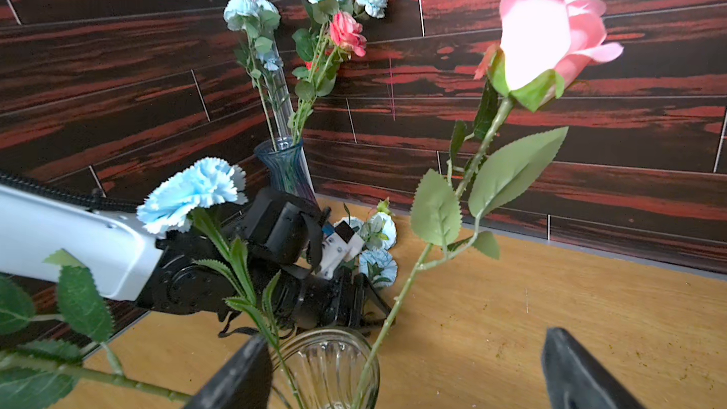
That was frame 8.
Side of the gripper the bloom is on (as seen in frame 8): left
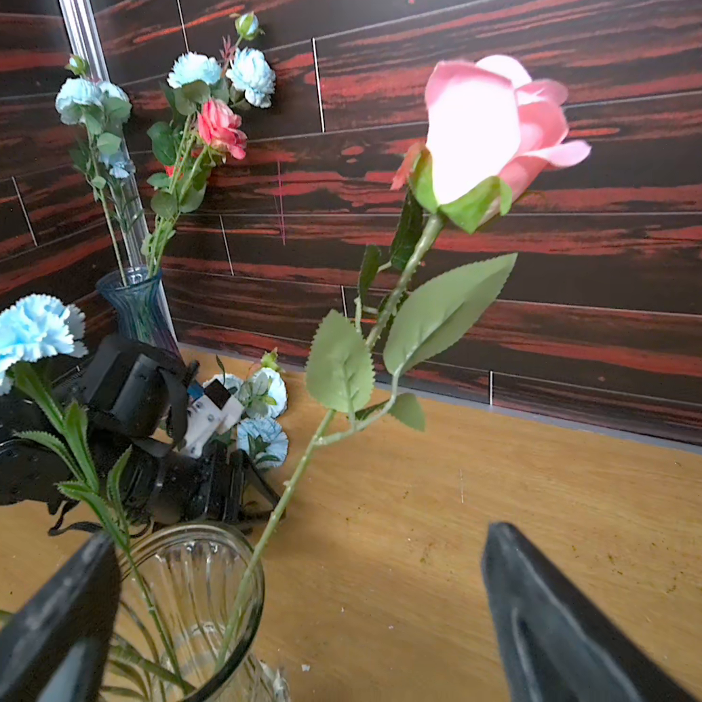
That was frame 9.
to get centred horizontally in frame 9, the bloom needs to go right.
